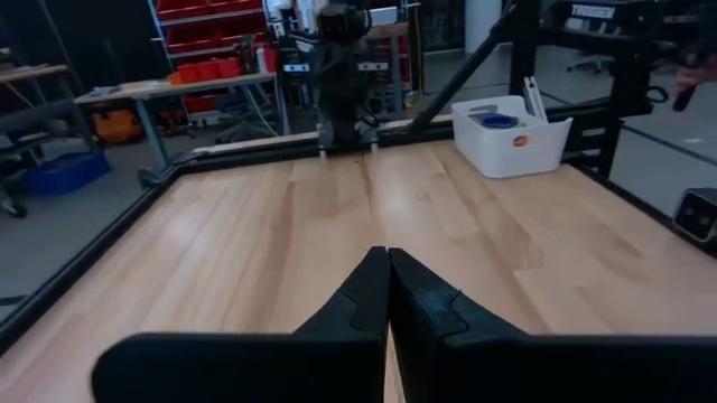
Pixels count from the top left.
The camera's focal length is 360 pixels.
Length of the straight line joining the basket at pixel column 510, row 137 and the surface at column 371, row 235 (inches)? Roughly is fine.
approx. 10 in

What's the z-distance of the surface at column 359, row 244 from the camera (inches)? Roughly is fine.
approx. 18 in

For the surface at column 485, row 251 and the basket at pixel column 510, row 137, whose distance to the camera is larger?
the basket at pixel column 510, row 137

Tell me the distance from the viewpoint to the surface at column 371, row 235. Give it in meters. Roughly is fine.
approx. 0.48 m

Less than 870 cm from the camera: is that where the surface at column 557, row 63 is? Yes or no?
yes

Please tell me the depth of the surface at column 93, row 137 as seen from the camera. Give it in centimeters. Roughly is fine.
approx. 380 cm

